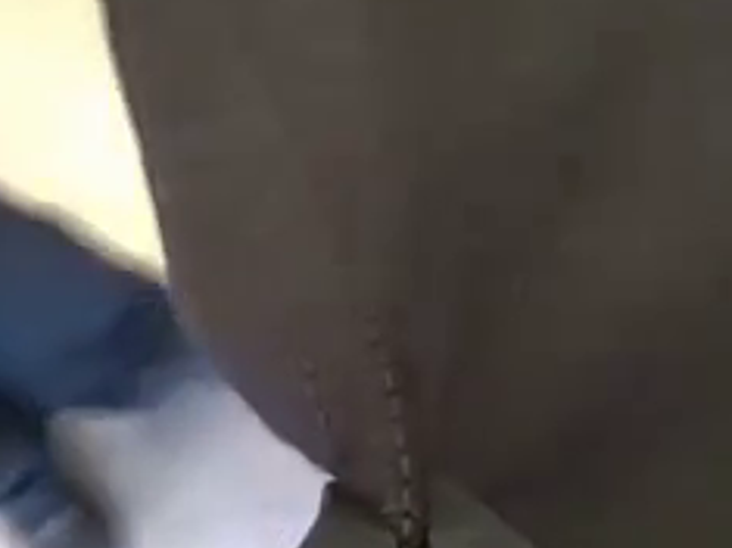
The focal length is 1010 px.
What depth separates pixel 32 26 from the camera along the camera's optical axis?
150.9 cm

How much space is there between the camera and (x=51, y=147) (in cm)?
141.5

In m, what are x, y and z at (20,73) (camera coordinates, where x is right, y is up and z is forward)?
(-0.506, 0.291, 1.484)

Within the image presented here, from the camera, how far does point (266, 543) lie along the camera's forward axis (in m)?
1.108

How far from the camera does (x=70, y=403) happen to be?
1.118m

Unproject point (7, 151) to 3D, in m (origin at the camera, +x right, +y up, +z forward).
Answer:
(-0.510, 0.173, 1.437)

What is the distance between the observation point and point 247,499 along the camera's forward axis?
1132 mm

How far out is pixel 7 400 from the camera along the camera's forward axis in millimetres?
1057

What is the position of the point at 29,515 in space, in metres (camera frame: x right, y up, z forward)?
(-0.377, -0.270, 1.098)

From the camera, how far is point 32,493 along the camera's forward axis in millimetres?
1093

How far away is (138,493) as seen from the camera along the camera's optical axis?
117.4cm

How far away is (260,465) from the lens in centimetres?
114.2
